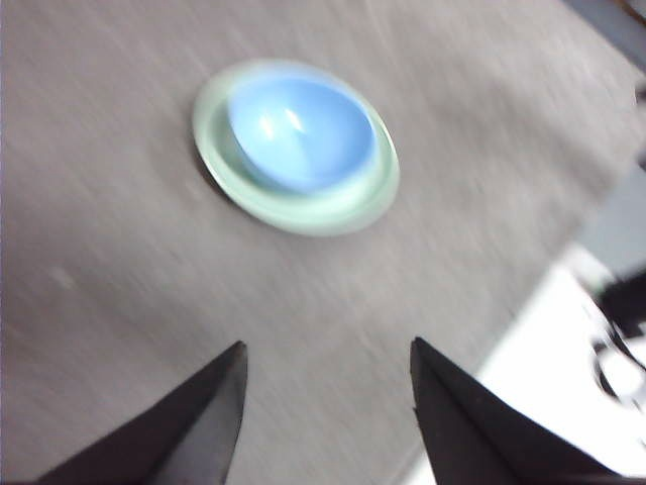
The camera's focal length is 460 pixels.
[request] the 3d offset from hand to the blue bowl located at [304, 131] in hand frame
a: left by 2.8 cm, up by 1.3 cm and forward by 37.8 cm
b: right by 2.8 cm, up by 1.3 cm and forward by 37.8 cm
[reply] a
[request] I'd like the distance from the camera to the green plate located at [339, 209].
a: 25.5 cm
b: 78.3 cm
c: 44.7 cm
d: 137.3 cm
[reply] c
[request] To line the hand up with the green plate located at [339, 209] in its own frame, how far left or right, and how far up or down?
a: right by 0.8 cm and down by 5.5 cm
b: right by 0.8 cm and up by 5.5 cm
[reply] a
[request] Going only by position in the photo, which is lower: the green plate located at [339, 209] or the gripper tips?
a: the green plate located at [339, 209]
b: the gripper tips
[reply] b
